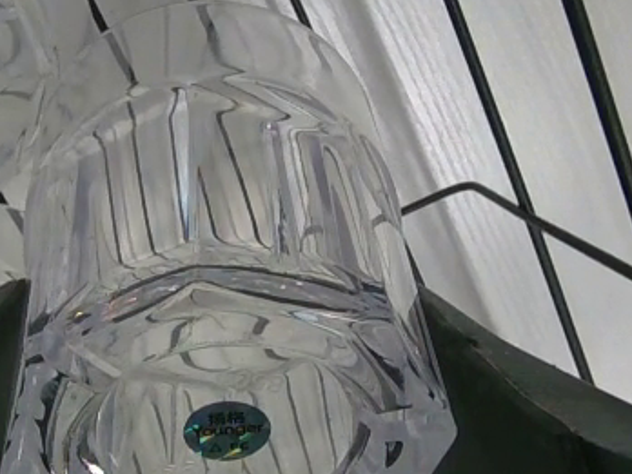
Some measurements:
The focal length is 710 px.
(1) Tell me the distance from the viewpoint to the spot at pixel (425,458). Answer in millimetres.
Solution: Close to 116 mm.
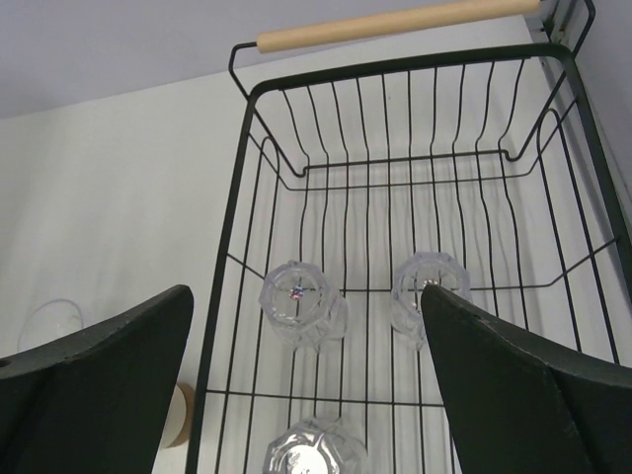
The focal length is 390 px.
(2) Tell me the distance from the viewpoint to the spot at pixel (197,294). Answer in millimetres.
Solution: Close to 498 mm.
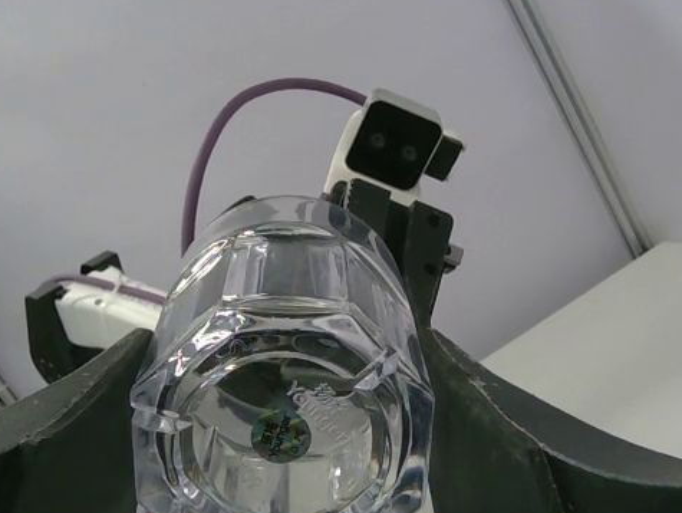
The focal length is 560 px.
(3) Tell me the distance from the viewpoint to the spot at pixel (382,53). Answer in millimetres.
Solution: Close to 894 mm.
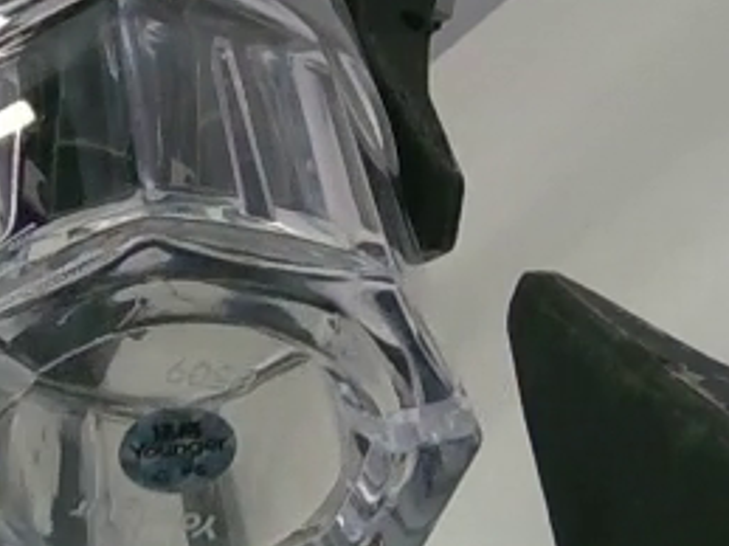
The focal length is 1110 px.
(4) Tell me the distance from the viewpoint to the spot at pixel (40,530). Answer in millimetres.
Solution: Close to 120 mm.
